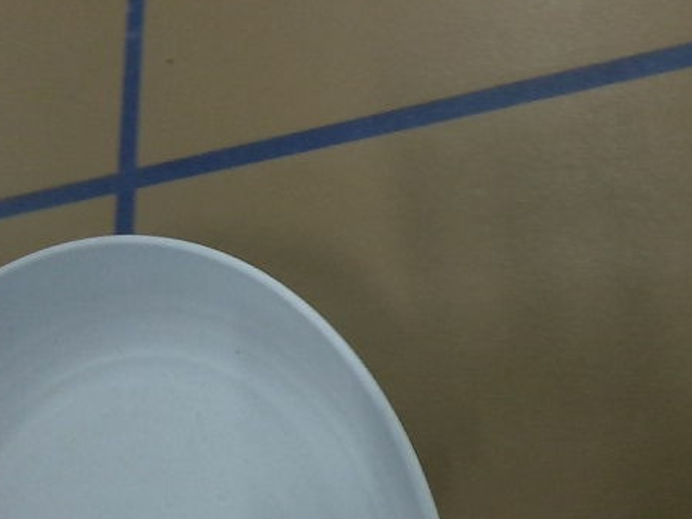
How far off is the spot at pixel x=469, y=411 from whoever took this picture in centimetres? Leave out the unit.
23.5
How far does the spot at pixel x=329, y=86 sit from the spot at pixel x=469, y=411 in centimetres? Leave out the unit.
14.9
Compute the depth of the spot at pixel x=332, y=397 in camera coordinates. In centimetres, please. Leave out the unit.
19.9
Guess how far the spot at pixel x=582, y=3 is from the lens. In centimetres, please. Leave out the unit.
27.4
